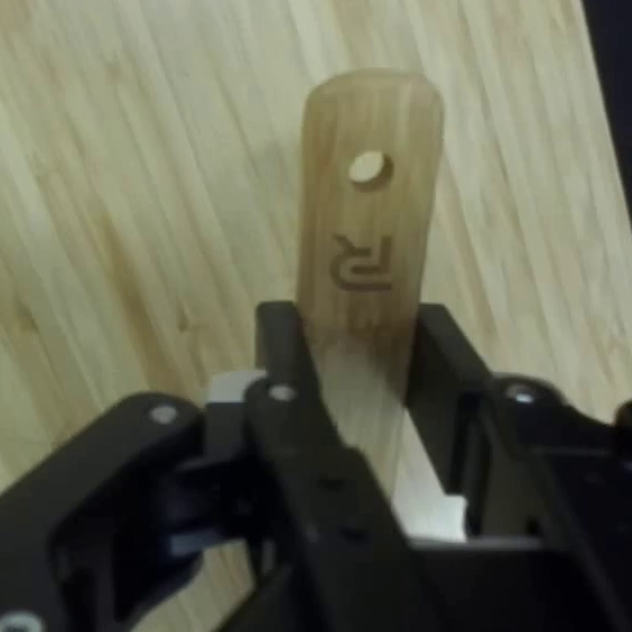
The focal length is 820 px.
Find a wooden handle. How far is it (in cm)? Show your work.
Location: (373, 111)
Opposite edges: (298, 266), (420, 284)
Apparent span = sqrt((420 - 298)^2 + (284 - 266)^2) = 123 px
Physical span: about 2.4 cm
Distance from the camera = focal length * physical span / apparent span = 820 * 2.4 / 123 = 16.0 cm
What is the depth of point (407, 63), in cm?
20.5
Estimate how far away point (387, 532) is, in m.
0.088
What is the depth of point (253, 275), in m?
0.219
